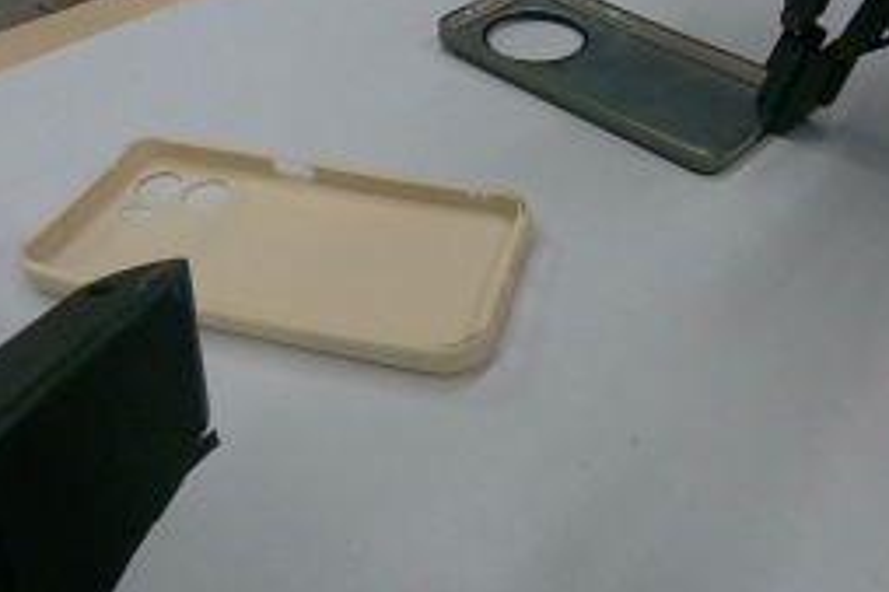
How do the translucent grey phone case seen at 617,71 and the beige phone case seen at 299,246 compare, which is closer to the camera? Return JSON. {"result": "beige phone case"}
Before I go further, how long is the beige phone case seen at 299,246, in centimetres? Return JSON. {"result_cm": 17.1}
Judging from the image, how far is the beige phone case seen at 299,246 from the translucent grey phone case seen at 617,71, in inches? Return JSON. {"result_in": 6.9}
